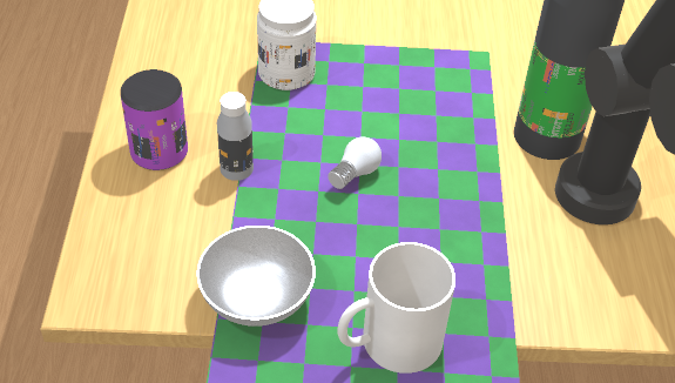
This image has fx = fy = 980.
> Estimate depth: the bowl seen at (256, 275). Measure in cm.
111.7 cm
> Estimate depth: the bulb seen at (356, 161). Measure in cm.
119.8 cm
> please estimate depth for the jar seen at (287, 39)
Measure in cm.
126.2 cm
> Measure how far point (180, 141) and the bowl seen at (256, 275) are from each other. Measure in cm.
21.1 cm
